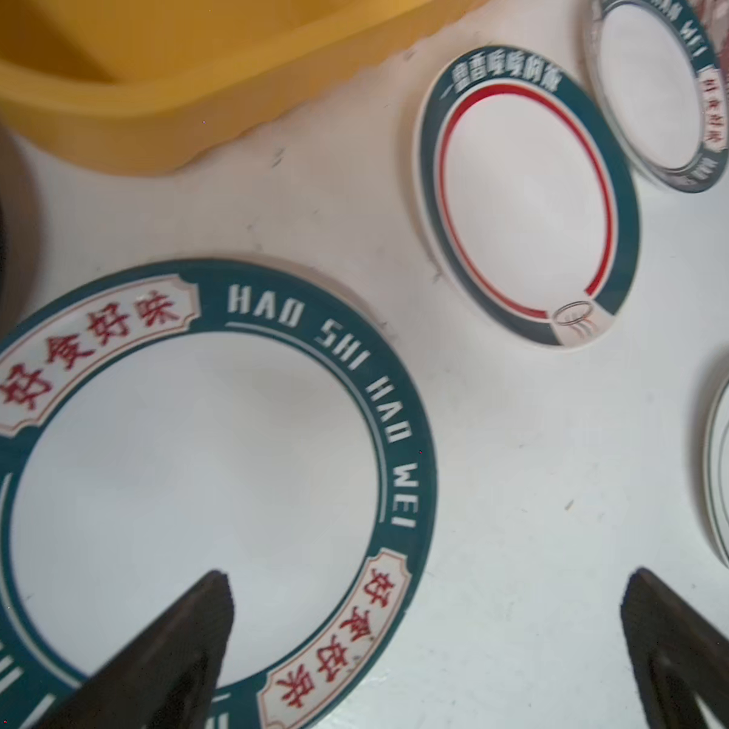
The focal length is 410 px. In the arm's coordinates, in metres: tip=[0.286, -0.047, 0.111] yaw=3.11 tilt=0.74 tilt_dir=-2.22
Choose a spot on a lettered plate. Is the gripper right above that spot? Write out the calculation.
Lettered plate: at (522, 173)
Spot straight below the gripper: (309, 498)
Error right in the picture ≈ 0.135 m
Error up in the picture ≈ 0.184 m
Picture right, in the arm's axes = (cos(yaw), sin(yaw)) = (cos(3.11), sin(3.11)) = (-1.000, 0.032)
Picture up, in the arm's axes = (-sin(yaw), cos(yaw)) = (-0.032, -1.000)
Move = error right × picture right + error up × picture up = 0.135 × (-1.000, 0.032) + 0.184 × (-0.032, -1.000) = (-0.141, -0.180) m
Target = tip + move = (0.286, -0.047) + (-0.141, -0.180) = (0.145, -0.227) m
Distance to move = √((-0.141)² + (-0.180)²) = 0.229 m
Lined up (within 0.02 m)? 0.229 ≥ 0.02, so no
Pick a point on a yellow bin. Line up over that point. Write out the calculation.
Yellow bin: at (117, 110)
Spot straight below the gripper: (309, 498)
Error right in the picture ≈ -0.071 m
Error up in the picture ≈ 0.117 m
Picture right, in the arm's axes = (cos(yaw), sin(yaw)) = (cos(3.11), sin(3.11)) = (-1.000, 0.032)
Picture up, in the arm's axes = (-sin(yaw), cos(yaw)) = (-0.032, -1.000)
Move = error right × picture right + error up × picture up = -0.071 × (-1.000, 0.032) + 0.117 × (-0.032, -1.000) = (0.067, -0.119) m
Target = tip + move = (0.286, -0.047) + (0.067, -0.119) = (0.353, -0.166) m
Distance to move = √(0.067² + (-0.119)²) = 0.137 m
Lined up before the move (within 0.02 m)? 0.137 ≥ 0.02, so no
